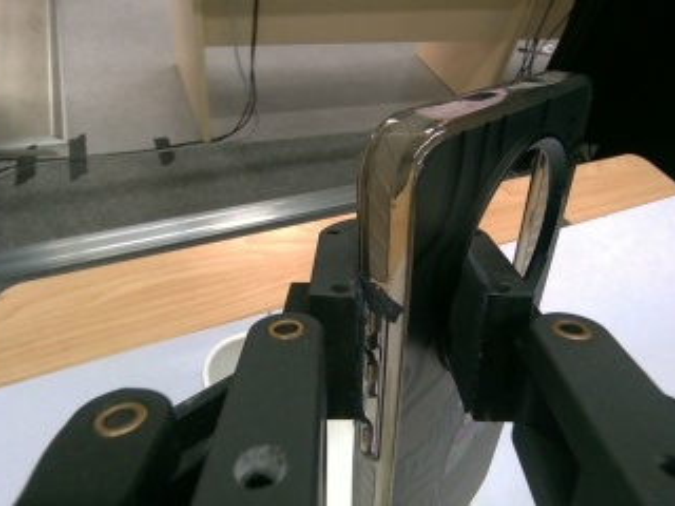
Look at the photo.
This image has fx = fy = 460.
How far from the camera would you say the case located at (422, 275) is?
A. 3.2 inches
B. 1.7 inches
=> A
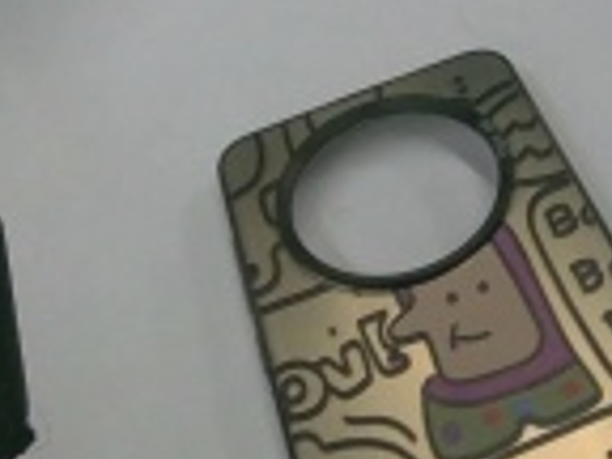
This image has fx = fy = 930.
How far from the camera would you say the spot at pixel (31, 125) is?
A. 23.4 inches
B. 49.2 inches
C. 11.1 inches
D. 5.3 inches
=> C
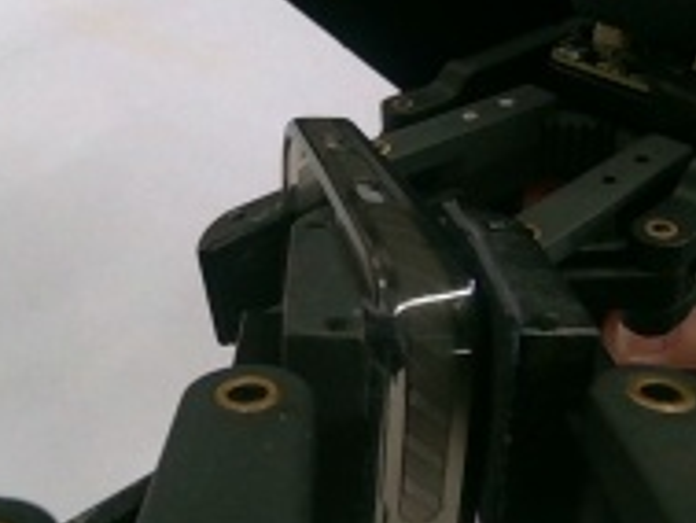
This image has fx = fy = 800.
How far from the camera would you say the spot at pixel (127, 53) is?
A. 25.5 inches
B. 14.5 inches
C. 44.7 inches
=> B
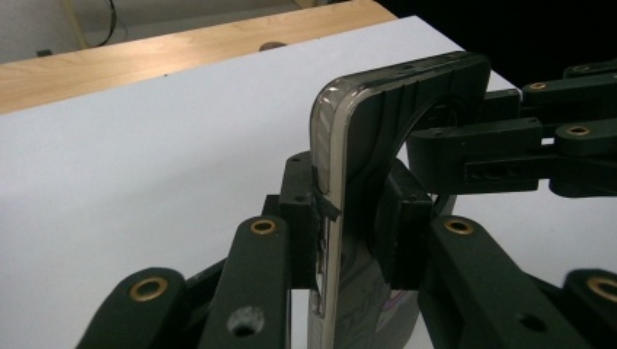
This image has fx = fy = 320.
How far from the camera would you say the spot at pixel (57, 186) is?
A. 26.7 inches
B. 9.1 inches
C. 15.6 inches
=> B
